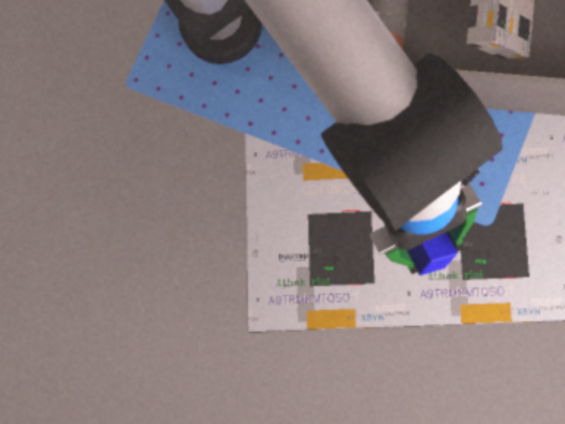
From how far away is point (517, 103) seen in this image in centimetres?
114.5

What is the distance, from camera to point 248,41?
1216 millimetres

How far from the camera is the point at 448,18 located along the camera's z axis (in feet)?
3.979

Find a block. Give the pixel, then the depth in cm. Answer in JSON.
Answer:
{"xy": [433, 254], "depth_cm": 83.0}

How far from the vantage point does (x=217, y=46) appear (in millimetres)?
1217

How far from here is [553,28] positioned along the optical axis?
1189mm

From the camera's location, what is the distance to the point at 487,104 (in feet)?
3.828

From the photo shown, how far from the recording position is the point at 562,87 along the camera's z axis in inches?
41.88

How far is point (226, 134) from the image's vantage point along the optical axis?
6.549ft
